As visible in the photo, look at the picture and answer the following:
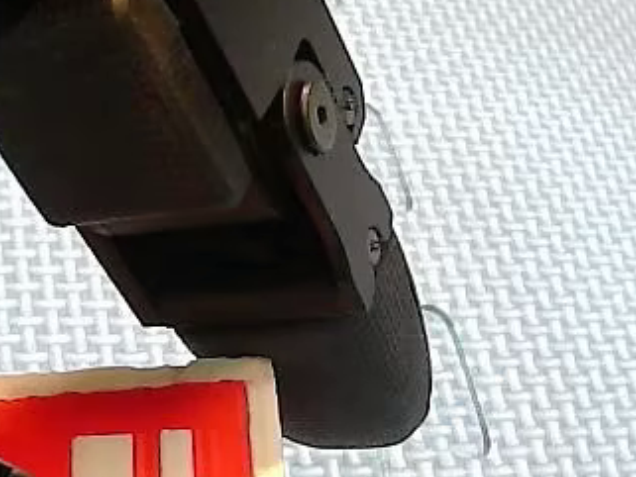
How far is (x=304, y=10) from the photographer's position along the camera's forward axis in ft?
0.420

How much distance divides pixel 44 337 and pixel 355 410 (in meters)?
0.074

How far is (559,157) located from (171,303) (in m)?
0.153

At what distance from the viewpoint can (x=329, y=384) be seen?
0.485 ft

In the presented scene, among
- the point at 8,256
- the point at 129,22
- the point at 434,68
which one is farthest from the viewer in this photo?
the point at 434,68

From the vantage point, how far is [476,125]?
28.0 centimetres

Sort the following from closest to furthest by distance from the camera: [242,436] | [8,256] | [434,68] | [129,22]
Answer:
[129,22], [242,436], [8,256], [434,68]

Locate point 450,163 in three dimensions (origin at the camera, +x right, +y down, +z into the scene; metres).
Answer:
(0.026, -0.015, 0.268)

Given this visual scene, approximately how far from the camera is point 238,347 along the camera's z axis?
146mm

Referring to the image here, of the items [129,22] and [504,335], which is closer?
[129,22]

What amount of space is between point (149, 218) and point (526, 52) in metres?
0.195

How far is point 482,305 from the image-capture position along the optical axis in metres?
0.239

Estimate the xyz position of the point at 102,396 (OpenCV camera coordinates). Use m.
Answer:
(-0.022, 0.016, 0.136)

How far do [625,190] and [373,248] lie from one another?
0.497 ft

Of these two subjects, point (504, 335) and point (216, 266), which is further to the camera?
point (504, 335)

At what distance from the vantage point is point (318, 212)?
0.128 meters

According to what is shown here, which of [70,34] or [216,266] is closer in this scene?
[70,34]

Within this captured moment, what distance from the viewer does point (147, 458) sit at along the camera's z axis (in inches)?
5.21

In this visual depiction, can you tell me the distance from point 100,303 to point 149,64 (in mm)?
112

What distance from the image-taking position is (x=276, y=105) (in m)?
0.121

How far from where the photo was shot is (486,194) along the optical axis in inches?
10.35

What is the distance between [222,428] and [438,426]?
88mm

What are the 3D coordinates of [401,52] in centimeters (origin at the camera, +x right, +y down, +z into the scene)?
(1.8, -4.1, 29.3)
